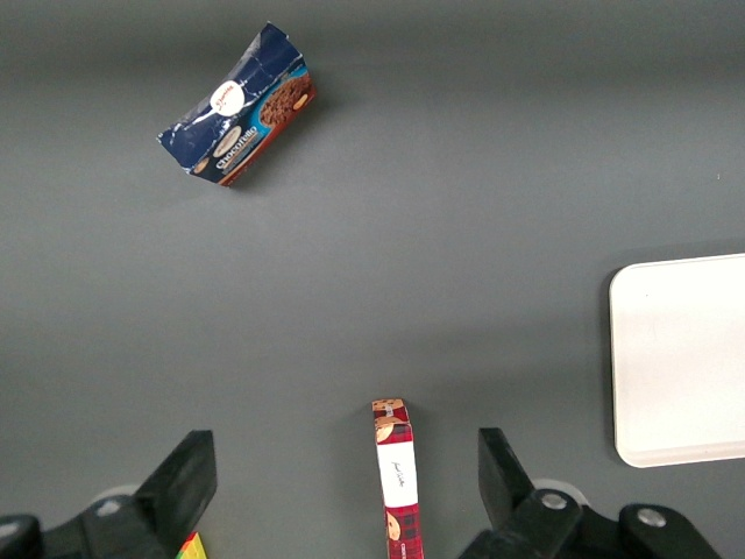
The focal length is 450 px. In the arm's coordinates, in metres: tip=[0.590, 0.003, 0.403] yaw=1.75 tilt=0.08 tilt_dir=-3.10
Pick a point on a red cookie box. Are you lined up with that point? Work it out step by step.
Red cookie box: pixel (396, 483)
Spot straight below the gripper: (361, 300)
Gap right in the picture ≈ 0.037 m
Gap up in the picture ≈ -0.201 m
Picture right, in the arm's axes = (cos(yaw), sin(yaw)) = (cos(1.75), sin(1.75)) = (-0.178, 0.984)
Picture up, in the arm's axes = (-sin(yaw), cos(yaw)) = (-0.984, -0.178)
Move = gap right × picture right + gap up × picture up = 0.037 × (-0.178, 0.984) + (-0.201) × (-0.984, -0.178) = (0.191, 0.072) m
Target = tip + move = (0.590, 0.003) + (0.191, 0.072) = (0.781, 0.075) m
Distance to move = √(0.191² + 0.072²) = 0.204 m
Lined up (within 0.02 m)? 0.204 ≥ 0.02, so no
